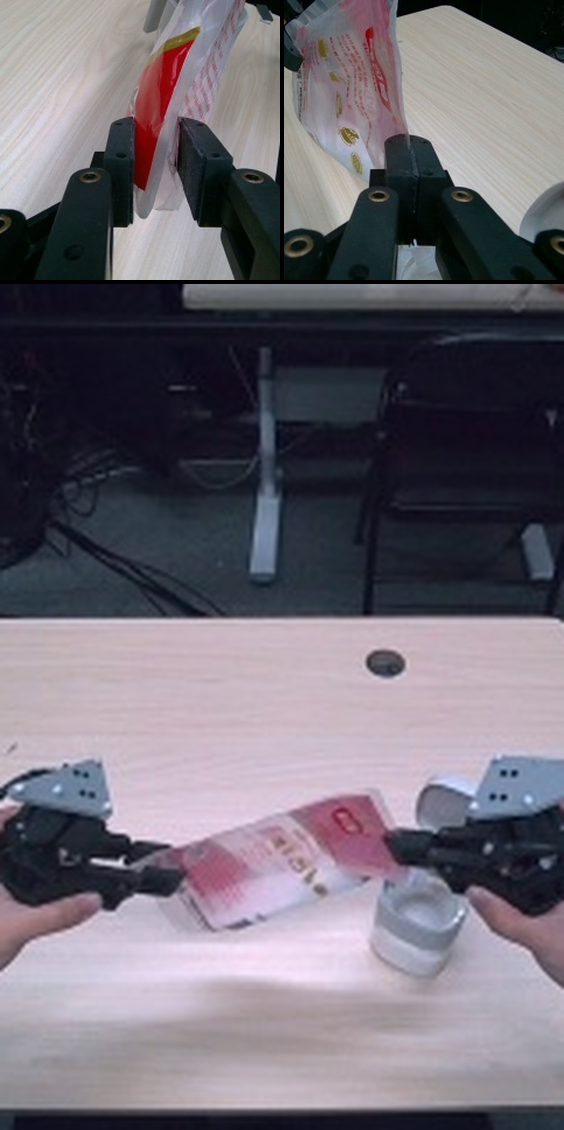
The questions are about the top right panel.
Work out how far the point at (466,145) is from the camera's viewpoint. 36.8 centimeters
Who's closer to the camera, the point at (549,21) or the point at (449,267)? the point at (449,267)
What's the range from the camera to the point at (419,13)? 64.8 centimeters
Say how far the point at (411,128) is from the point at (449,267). 31.5 centimeters
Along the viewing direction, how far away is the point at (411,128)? 38.1 centimeters
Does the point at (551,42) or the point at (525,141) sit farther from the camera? the point at (551,42)
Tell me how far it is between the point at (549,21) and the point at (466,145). 159.1 centimeters
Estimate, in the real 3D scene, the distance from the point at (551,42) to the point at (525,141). 158.7 centimeters
